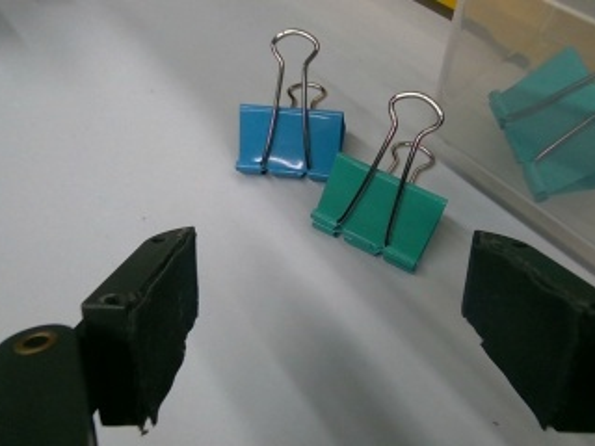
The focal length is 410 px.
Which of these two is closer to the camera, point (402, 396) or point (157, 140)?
point (402, 396)

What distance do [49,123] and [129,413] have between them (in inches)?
7.15

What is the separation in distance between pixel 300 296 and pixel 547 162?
0.090 meters

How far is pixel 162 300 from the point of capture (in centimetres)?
7.2

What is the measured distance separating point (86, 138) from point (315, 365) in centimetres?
14.8

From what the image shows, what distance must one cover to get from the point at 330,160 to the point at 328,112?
1.9 centimetres

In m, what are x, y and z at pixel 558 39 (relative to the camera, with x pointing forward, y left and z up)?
(0.154, -0.099, 0.070)

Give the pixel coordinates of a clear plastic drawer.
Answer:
(551, 197)

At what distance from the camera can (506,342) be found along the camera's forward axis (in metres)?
0.080

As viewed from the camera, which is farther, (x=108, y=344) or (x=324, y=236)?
(x=324, y=236)

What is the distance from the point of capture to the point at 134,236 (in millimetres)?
162

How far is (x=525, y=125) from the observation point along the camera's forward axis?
13.0cm

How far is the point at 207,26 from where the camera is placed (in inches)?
8.63

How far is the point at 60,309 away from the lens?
0.497ft

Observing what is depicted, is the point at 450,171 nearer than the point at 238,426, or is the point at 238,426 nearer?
the point at 238,426

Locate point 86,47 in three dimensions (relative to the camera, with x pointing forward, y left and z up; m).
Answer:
(0.221, 0.117, 0.098)

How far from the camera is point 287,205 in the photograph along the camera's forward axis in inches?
6.40

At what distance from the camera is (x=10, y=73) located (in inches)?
8.57
